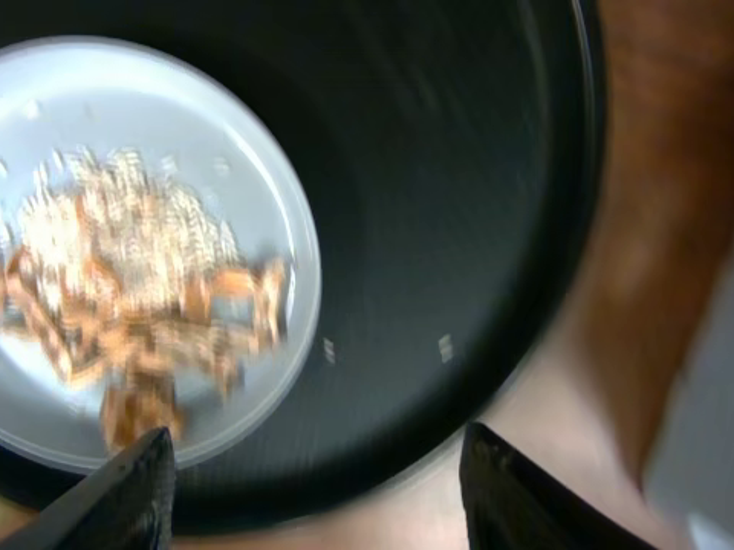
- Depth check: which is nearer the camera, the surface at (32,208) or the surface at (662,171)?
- the surface at (32,208)
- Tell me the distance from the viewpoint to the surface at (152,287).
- 8.8 inches
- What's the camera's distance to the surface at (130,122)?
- 8.0 inches
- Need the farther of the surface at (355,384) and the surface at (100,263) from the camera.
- the surface at (355,384)
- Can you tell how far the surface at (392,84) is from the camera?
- 8.8 inches
